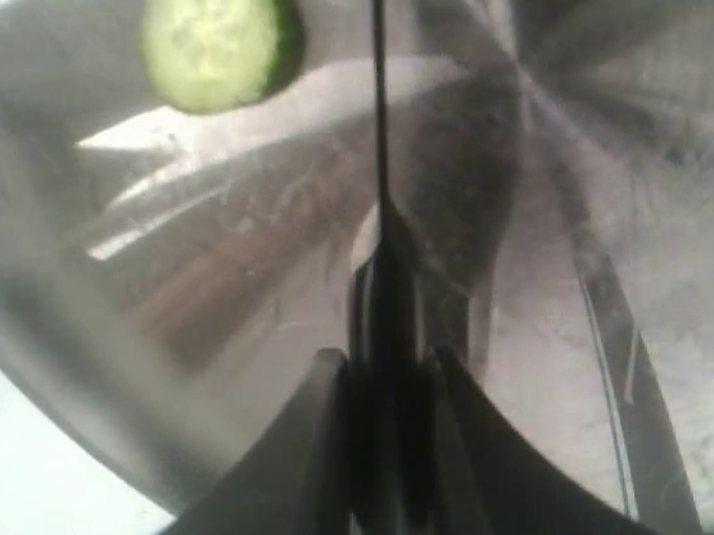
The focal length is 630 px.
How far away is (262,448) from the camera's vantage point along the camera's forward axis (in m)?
0.09

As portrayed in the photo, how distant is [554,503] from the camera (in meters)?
0.07

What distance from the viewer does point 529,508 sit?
0.228ft

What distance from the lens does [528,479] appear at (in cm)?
7.2

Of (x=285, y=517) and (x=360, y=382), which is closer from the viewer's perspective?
(x=285, y=517)

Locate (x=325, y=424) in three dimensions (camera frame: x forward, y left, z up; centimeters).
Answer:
(9.0, 0.4, -2.2)

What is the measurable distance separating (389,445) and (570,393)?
2.25 inches

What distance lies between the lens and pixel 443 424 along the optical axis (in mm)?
88

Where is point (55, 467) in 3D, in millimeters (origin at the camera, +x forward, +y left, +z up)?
(199, 92, -61)

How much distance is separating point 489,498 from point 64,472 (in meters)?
0.17

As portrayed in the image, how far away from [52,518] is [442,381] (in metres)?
0.17

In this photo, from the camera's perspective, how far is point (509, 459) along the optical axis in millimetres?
76

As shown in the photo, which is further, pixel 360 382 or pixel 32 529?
pixel 32 529

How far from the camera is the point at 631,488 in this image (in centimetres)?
14.5

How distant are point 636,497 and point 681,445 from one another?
0.02 metres

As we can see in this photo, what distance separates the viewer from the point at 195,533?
68 mm

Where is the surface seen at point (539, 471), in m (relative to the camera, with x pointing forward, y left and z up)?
(0.074, -0.021, -0.024)

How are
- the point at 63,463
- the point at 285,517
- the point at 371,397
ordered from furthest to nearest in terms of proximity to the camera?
the point at 63,463 → the point at 371,397 → the point at 285,517

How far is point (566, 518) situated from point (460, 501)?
0.01 meters

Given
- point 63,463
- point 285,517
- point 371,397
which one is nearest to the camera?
point 285,517

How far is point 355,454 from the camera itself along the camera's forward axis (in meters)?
0.08

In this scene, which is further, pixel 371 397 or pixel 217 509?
pixel 371 397
